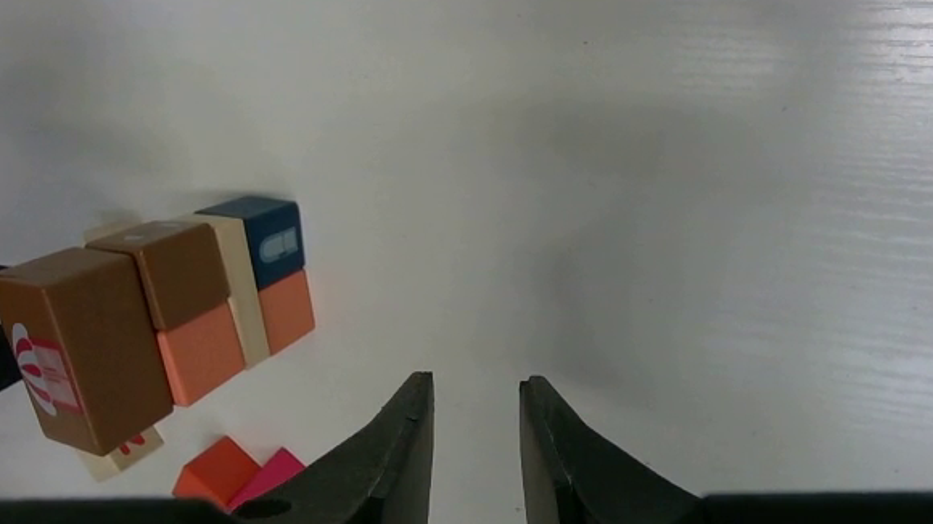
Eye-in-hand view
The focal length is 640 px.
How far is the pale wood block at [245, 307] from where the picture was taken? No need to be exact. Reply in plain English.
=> The pale wood block at [245, 307] has a depth from the camera of 24 centimetres.
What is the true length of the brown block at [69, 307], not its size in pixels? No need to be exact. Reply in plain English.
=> In the real world, the longest dimension of the brown block at [69, 307] is about 6 centimetres.
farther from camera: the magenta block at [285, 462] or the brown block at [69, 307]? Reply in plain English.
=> Between the magenta block at [285, 462] and the brown block at [69, 307], the one lying at greater depth is the magenta block.
